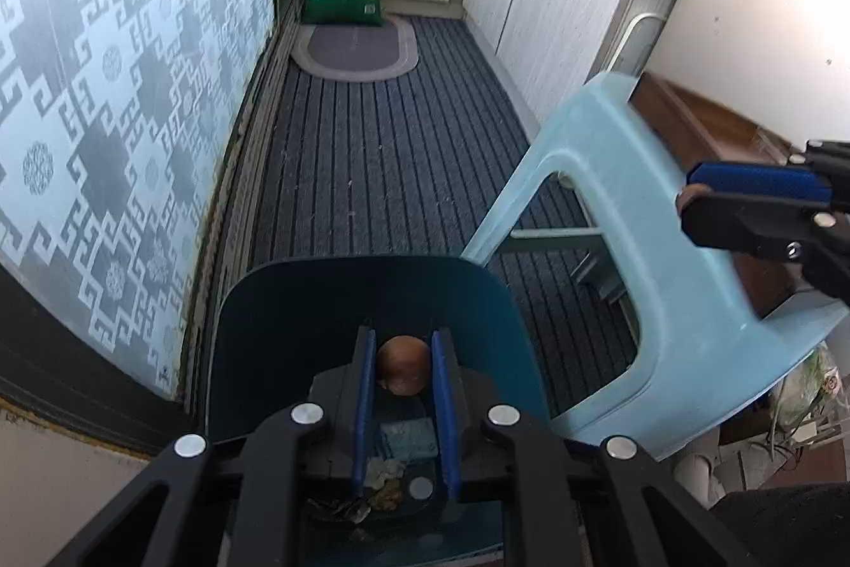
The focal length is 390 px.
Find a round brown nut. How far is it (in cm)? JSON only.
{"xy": [402, 368], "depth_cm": 11.5}
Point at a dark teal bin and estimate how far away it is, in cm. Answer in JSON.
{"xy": [311, 316], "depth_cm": 33.6}
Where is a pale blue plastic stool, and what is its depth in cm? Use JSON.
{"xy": [617, 201], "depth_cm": 22.4}
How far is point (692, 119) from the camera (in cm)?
18.0
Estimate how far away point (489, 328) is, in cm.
31.9
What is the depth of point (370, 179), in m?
0.746
